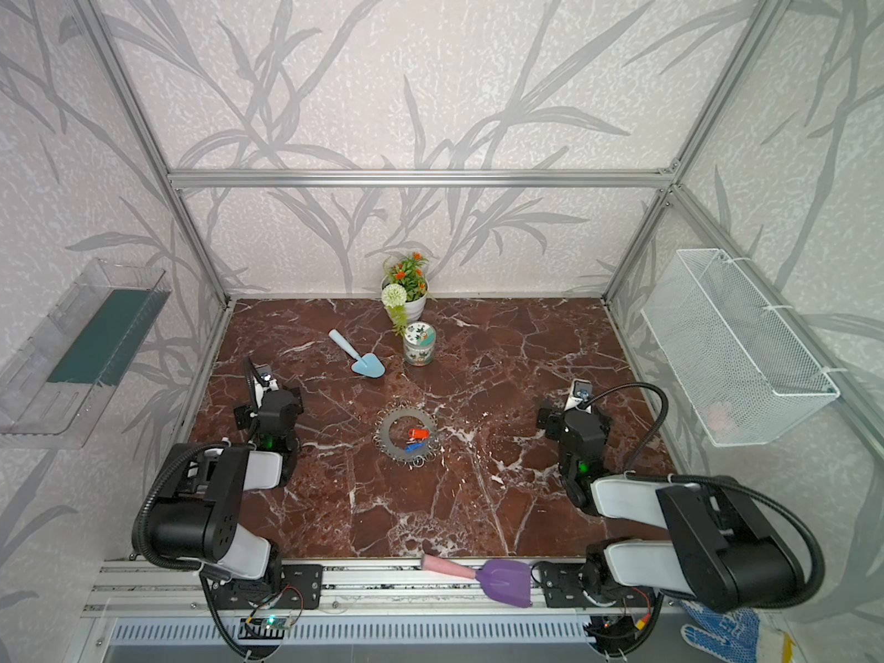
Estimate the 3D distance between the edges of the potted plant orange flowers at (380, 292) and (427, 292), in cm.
14.0
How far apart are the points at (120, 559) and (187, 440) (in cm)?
25.4
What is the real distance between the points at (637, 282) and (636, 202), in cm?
23.5
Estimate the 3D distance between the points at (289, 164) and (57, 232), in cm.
47.9
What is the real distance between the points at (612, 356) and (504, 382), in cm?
31.3
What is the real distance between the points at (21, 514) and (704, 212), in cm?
139.0
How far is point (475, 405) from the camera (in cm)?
100.7
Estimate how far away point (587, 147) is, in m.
0.94
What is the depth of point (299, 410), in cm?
90.3
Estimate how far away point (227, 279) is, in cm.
122.8
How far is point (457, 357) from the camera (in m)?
1.10
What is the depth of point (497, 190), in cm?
102.7
